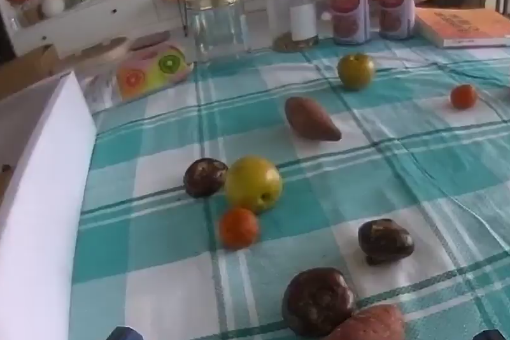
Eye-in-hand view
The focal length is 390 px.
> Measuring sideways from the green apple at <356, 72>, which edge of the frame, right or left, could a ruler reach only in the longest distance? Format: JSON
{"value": "left"}
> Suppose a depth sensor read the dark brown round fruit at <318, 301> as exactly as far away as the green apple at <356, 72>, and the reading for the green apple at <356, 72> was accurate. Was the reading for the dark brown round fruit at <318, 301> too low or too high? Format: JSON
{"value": "too high"}
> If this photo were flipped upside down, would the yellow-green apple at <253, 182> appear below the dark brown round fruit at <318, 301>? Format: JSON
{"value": "yes"}
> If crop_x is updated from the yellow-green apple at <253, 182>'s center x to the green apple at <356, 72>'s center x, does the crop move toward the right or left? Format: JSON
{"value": "right"}
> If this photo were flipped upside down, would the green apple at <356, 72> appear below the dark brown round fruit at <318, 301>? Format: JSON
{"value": "yes"}
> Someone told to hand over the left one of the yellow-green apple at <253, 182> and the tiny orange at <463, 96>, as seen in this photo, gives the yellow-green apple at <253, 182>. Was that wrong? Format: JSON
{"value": "no"}
